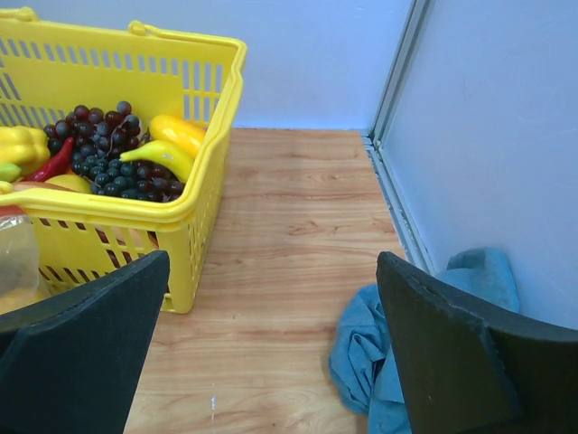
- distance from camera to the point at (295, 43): 65.2 cm
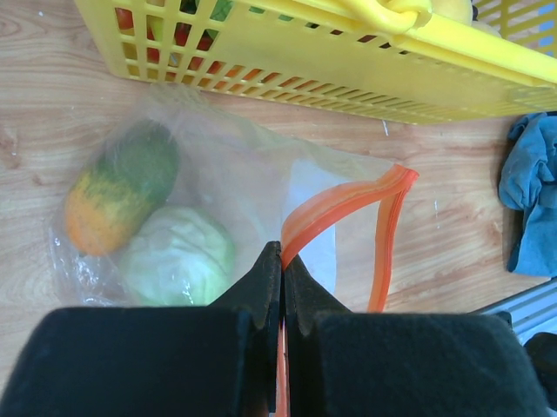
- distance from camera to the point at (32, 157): 28.2 cm
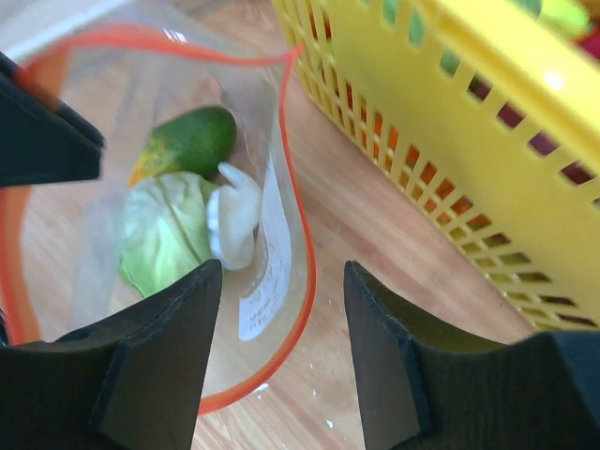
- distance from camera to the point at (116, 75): 38.7 cm
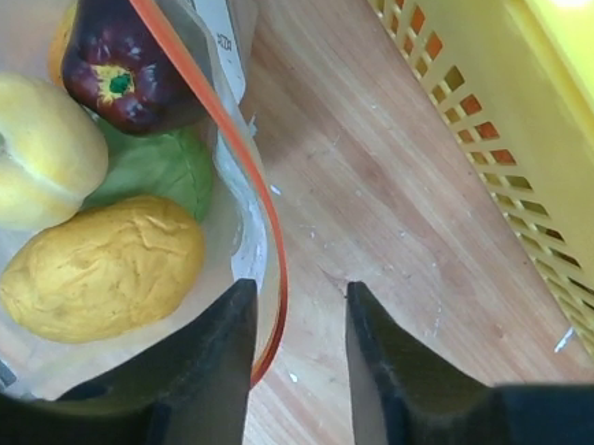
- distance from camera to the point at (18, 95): 20.2 cm
